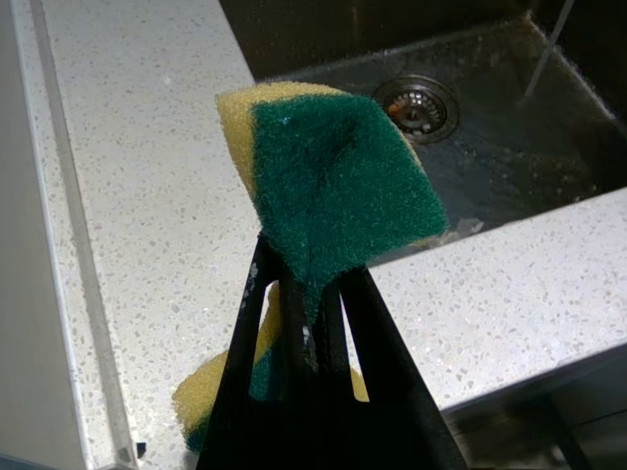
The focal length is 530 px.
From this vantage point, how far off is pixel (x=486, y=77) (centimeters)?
approximately 77.8cm

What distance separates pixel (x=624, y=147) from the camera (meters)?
approximately 0.726m

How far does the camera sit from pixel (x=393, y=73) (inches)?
approximately 30.3in

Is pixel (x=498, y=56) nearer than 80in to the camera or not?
yep

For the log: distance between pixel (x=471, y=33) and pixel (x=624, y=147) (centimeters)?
approximately 26.5cm

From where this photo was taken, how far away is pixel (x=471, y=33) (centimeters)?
approximately 81.4cm

